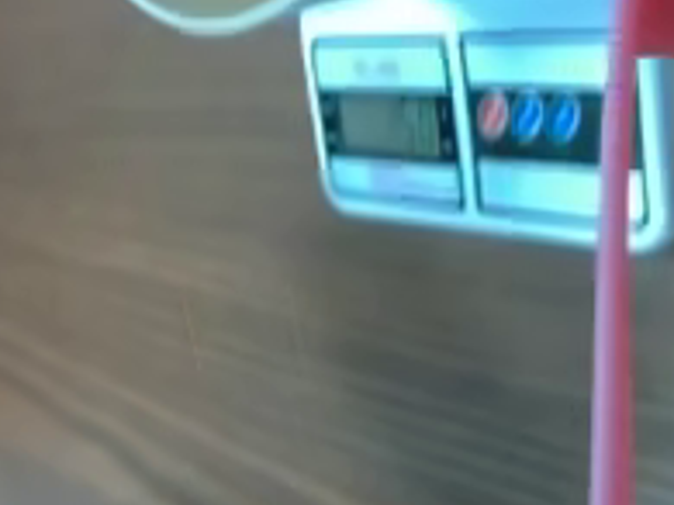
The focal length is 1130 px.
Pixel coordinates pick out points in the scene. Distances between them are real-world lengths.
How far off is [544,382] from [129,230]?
0.262 m

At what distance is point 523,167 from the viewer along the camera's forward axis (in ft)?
1.094

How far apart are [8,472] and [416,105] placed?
17.63 inches

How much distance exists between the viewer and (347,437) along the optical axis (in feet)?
1.481

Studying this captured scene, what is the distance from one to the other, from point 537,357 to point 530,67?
0.324 feet

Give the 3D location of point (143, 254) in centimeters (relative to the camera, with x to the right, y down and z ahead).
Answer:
(-8.4, 0.0, 55.5)

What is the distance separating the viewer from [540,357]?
362 millimetres

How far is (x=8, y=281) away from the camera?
0.676 meters

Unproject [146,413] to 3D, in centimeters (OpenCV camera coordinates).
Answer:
(-8.6, 7.7, 57.5)

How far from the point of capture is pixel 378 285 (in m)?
0.422

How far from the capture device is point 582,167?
31.5 centimetres

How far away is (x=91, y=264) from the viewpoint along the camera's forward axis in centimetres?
59.6

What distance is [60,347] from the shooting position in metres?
0.638

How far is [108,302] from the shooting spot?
58.9cm

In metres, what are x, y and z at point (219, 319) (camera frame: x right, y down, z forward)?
(-0.047, 0.029, 0.512)
